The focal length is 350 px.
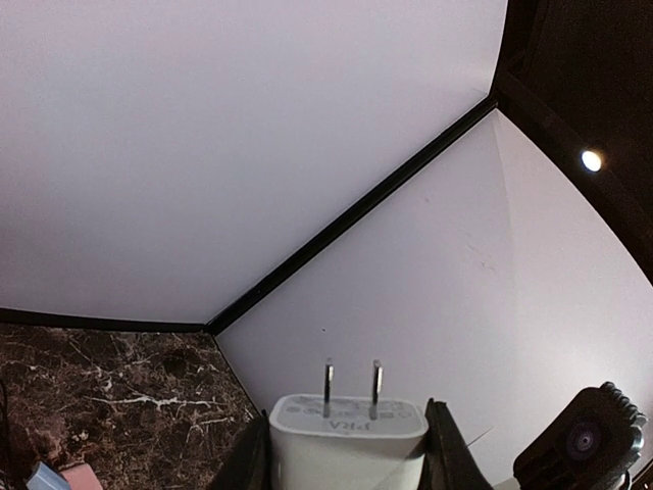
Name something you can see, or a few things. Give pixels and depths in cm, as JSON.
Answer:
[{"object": "white plug", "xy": [347, 421], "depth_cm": 8.4}]

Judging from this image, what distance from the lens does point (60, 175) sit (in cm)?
29.8

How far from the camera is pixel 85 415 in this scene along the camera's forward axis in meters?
0.362

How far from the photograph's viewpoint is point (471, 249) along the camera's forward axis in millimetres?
749

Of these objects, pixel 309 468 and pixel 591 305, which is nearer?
pixel 309 468

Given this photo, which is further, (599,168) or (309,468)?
(599,168)

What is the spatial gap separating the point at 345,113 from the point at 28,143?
446mm

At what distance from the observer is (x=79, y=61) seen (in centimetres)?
22.6

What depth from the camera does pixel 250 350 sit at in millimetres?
861

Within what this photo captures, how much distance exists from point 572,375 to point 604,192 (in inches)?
103.06

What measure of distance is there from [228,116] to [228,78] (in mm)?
56

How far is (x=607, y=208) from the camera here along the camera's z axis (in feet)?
7.331

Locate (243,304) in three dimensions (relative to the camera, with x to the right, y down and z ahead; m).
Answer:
(-0.191, 0.149, 0.876)

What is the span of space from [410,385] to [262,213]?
490 mm

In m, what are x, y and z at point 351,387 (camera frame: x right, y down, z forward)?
(0.078, 0.326, 0.764)

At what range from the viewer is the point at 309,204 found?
0.704 m

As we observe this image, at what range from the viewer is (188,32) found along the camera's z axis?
0.275 m

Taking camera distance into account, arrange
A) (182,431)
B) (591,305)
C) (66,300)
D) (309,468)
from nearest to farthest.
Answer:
1. (309,468)
2. (66,300)
3. (182,431)
4. (591,305)
